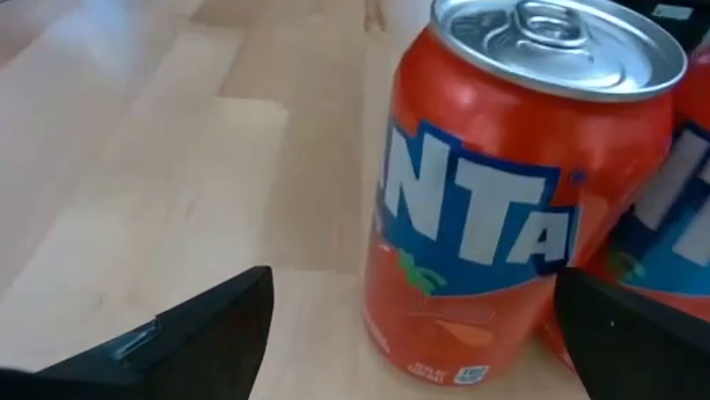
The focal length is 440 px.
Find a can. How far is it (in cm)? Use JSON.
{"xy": [539, 71], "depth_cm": 8.2}
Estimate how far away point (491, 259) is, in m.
0.10
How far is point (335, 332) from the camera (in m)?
0.17
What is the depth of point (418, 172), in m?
0.10
